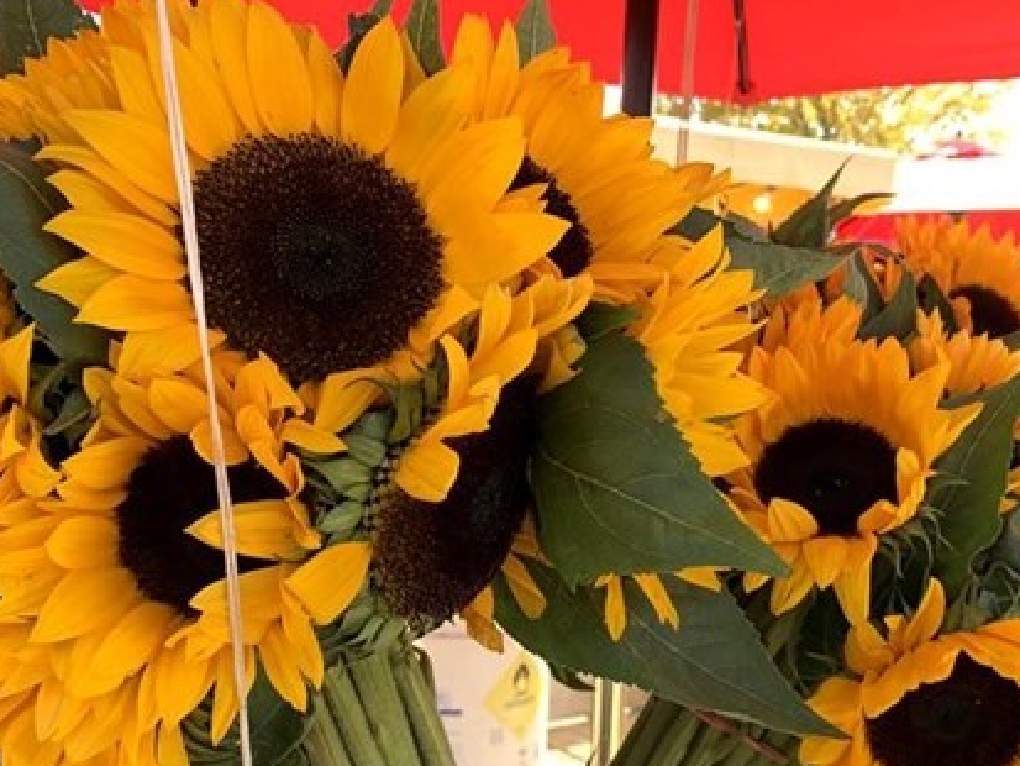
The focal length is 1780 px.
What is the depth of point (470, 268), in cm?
52.4
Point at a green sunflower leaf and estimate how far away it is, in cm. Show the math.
Location: (663, 651)
Endpoints: (495, 596), (833, 730)
Apparent span = √((833 - 495)² + (730 - 596)²) = 364 px
Real span ≈ 11.7 cm
Depth = focal length × real span / apparent span = 1780 × 11.7 / 364 = 57.2 cm
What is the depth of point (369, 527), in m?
0.514
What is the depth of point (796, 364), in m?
0.706
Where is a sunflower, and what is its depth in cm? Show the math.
Location: (290, 191)
Endpoints: (43, 151), (561, 235)
Apparent span = √((561 - 43)² + (235 - 151)²) = 525 px
Real span ≈ 15.6 cm
Depth = focal length × real span / apparent span = 1780 × 15.6 / 525 = 52.9 cm
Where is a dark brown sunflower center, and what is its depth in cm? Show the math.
Location: (458, 522)
Endpoints: (398, 614), (534, 384)
Apparent span = √((534 - 398)² + (614 - 384)²) = 267 px
Real span ≈ 8.0 cm
Depth = focal length × real span / apparent span = 1780 × 8.0 / 267 = 53.3 cm
